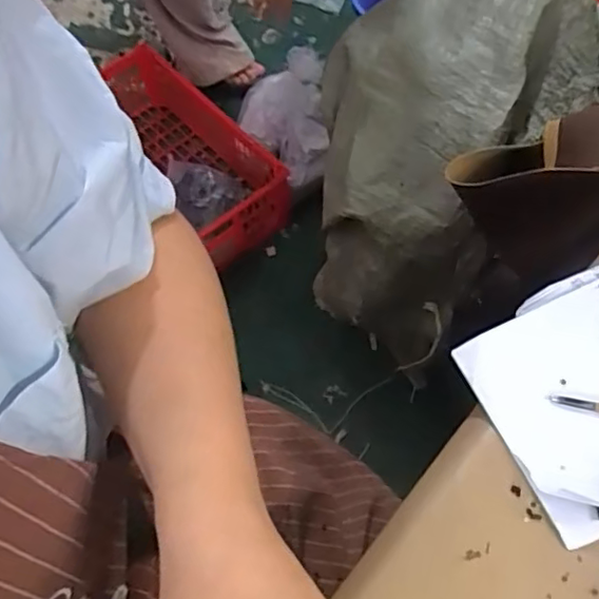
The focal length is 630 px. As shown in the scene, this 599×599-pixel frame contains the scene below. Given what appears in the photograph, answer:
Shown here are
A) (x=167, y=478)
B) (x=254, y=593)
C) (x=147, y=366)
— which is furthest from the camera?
(x=147, y=366)

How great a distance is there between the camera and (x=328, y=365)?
45.81 inches

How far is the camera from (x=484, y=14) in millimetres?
854

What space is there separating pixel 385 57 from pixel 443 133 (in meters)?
0.156

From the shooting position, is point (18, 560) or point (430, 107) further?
point (430, 107)

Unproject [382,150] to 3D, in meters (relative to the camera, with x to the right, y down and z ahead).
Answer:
(0.115, -0.204, 0.860)

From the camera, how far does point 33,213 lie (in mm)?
250

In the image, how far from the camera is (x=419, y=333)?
36.00 inches

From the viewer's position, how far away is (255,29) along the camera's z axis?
1.662 m

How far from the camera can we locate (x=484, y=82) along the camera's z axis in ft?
2.719

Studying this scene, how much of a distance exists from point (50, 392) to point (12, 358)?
0.063 feet

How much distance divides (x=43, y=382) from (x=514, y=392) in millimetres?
249

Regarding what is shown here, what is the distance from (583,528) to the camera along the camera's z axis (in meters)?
0.323

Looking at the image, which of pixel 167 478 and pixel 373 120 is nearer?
pixel 167 478

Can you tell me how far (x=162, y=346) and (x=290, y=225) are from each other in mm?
1025

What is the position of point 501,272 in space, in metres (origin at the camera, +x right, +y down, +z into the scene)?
(0.268, -0.036, 0.817)

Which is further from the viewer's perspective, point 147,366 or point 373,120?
point 373,120

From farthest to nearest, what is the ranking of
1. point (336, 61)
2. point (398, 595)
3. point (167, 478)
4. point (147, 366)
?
point (336, 61)
point (398, 595)
point (147, 366)
point (167, 478)

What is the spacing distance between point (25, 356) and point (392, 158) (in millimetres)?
676

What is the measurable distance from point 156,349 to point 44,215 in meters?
0.076

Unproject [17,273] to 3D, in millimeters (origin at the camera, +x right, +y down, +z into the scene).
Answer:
(-96, -9, 230)

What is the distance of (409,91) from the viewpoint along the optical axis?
86.8 centimetres

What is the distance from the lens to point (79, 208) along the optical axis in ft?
0.868
